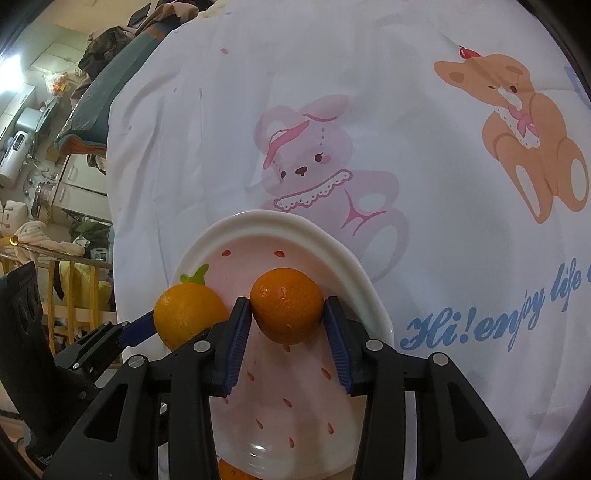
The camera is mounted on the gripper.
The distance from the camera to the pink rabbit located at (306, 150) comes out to 15.0 cm.
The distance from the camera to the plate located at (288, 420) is 12.8 cm.
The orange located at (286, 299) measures 3.9 cm across.
